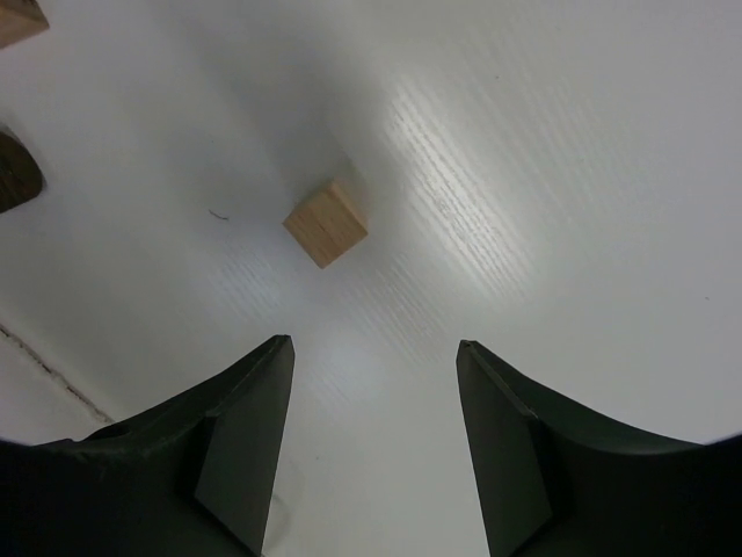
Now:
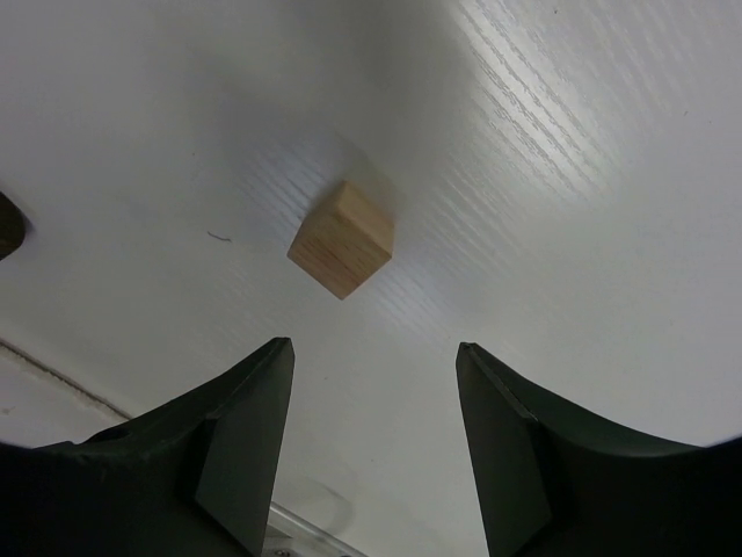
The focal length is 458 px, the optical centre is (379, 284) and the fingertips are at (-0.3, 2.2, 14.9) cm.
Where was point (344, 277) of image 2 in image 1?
[328, 248]
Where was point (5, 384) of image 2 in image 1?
out of view
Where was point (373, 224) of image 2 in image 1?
[354, 210]
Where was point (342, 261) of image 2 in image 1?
[329, 234]
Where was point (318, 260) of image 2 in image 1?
[308, 231]
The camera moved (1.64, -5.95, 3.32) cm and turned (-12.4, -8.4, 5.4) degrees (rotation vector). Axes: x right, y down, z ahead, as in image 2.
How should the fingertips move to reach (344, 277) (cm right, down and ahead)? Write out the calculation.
Match in image 1: (328, 248)
Lens distortion: small
Corrected for the turn = (328, 248) rotated by (12.4, 8.4, -5.4) degrees = (387, 147)
Parallax in y = 147 - 277 = -130 px
Pixels from centre = 147 - 284 = -137 px
Depth = (focal length · move down - pixels from centre · move ahead) / parallax = (458 · (-5.95) - (-137) · 3.32) / (-130) = (-2725.1 - (-454.84)) / (-130) = -2270.26 / (-130) = 17.5 cm
Right of the camera = (x - centre x) · depth / focal length = (344 - 379) · 17.5 / 458 = -1.3 cm
Down from the camera = (y - centre y) · depth / focal length = (277 - 284) · 17.5 / 458 = -0.3 cm
From the fingertips = (right, down, depth) - fingertips = (-1.3, -0.3, 17.5) - (-0.3, 2.2, 14.9) = (-1.0, -2.5, 2.6) cm
If I closed now, would that point be between the fingertips? no
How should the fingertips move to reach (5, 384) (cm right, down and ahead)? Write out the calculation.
Match in image 1: out of view, so can't triangulate
Depth by eye ≈ 25.0 cm
Right of the camera ≈ -20.7 cm
Down from the camera ≈ 5.6 cm
From the fingertips = (right, down, depth) - fingertips = (-20.7, 5.6, 25.0) - (-0.3, 2.2, 14.9) = (-20.4, 3.4, 10.1) cm
If I closed now, would that point be between the fingertips? no
